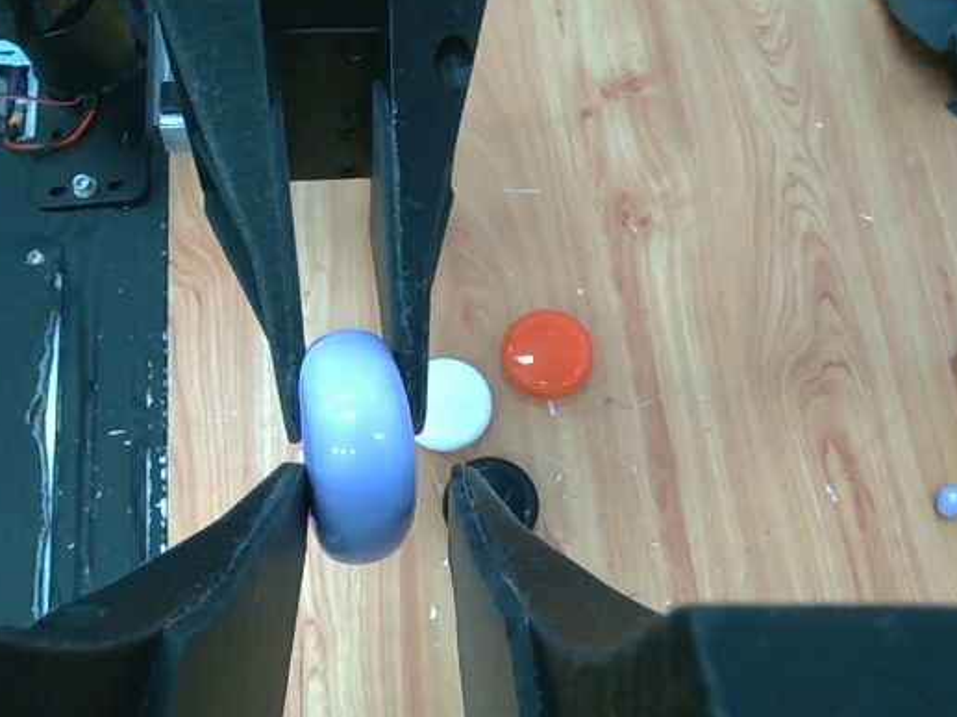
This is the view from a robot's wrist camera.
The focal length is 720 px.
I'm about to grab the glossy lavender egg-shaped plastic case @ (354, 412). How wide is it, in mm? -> 23 mm.
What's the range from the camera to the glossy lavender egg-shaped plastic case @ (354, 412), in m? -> 0.143 m.
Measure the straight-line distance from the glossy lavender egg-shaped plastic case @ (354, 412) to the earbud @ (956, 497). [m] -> 0.366 m.
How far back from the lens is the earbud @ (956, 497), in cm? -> 36.2 cm.
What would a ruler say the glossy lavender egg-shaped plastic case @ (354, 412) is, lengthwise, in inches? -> 2.0 in.
